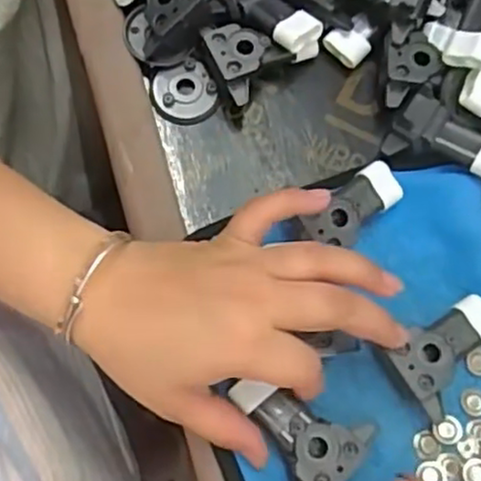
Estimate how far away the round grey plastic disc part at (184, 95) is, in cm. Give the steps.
Edge pixels: (154, 105), (214, 82)
Real size ≈ 3.8 cm
Apparent size = √((214 - 154)² + (105 - 82)²) = 64 px
Focal length ≈ 690 px
Depth = focal length · real size / apparent size = 690 · 3.8 / 64 = 41.0 cm
